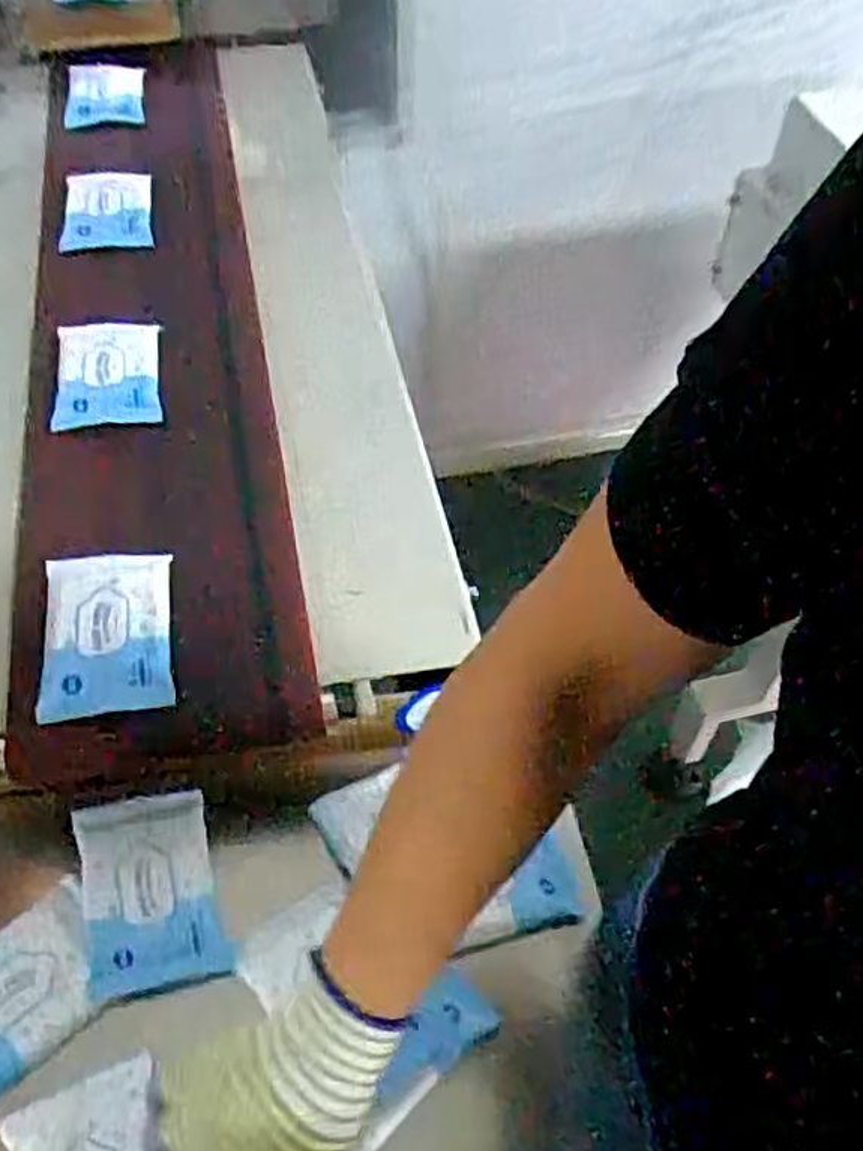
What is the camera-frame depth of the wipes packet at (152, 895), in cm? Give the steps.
Edge pixels: (125, 799), (164, 991)
Physical size across the view ≈ 12.8 cm
Apparent size = √((164 − 125)² + (991 − 799)²) = 196 px
Focal length ≈ 960 px
Distance = focal length × physical size ÷ apparent size = 960 × 12.8 ÷ 196 = 62.7 cm
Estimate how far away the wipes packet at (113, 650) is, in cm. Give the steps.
Edge pixels: (105, 554), (105, 715)
Physical size across the view ≈ 11.0 cm
Apparent size = 715 − 554 = 161 px
Distance = focal length × physical size ÷ apparent size = 960 × 11.0 ÷ 161 = 65.6 cm
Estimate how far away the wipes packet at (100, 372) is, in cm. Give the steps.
Edge pixels: (50, 418), (164, 418)
Physical size across the view ≈ 9.9 cm
Apparent size = 164 − 50 = 114 px
Distance = focal length × physical size ÷ apparent size = 960 × 9.9 ÷ 114 = 83.4 cm
